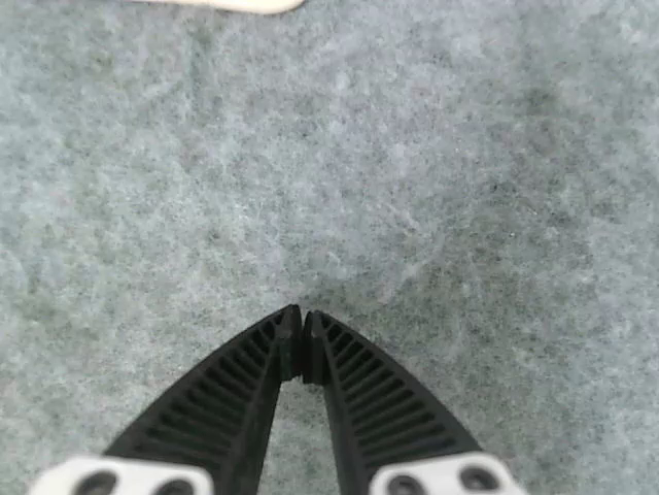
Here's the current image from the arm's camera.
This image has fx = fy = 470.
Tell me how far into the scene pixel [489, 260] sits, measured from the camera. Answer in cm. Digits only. 16.2
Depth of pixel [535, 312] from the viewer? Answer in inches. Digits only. 6.3
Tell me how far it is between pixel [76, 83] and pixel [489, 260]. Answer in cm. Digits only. 15.6
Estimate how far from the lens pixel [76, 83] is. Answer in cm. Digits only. 16.3
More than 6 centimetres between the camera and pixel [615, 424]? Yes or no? Yes.
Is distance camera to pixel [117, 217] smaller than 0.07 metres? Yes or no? No.
